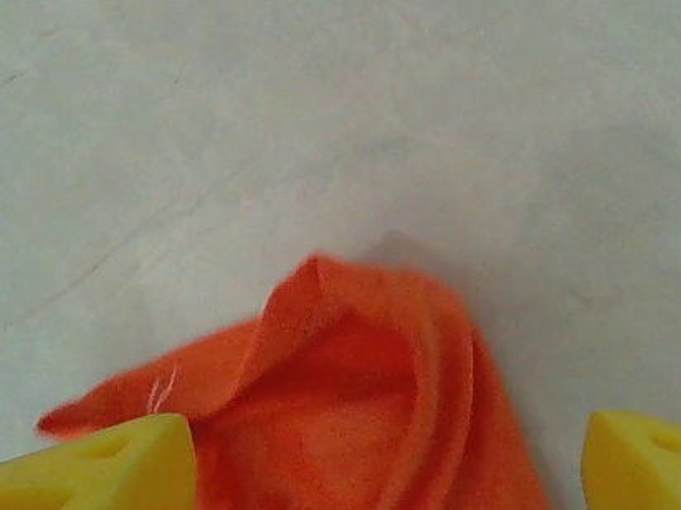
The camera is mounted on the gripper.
For my depth test, please say which of point (357, 266) and point (45, 225) is the farther object.
Answer:
Point (45, 225)
For my depth test, please say which of point (513, 159) and point (126, 332) is the farther object.
Answer:
Point (126, 332)
Camera distance of point (194, 406)? I need it in mm.
Answer:
164 millimeters
